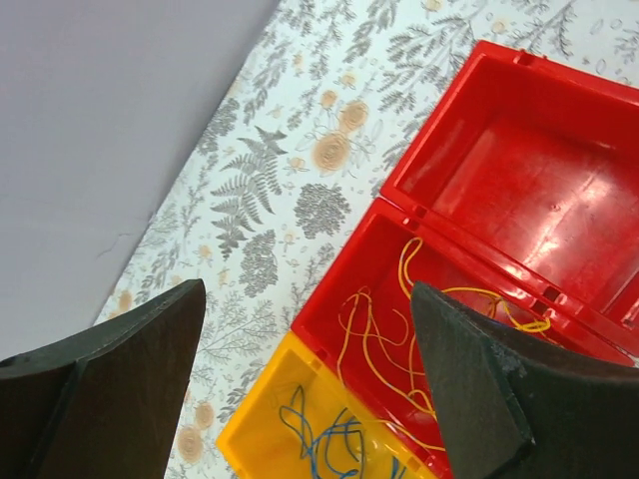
Question: Locate a yellow bin and estimate the distance from the camera (cm).
Answer: column 255, row 413, 31.8 cm

Question: Project the fingertip-to-red bin at column 519, row 170 vector onto the approach axis: how long is it (cm)? Leave out the unit.
Answer: 15.4

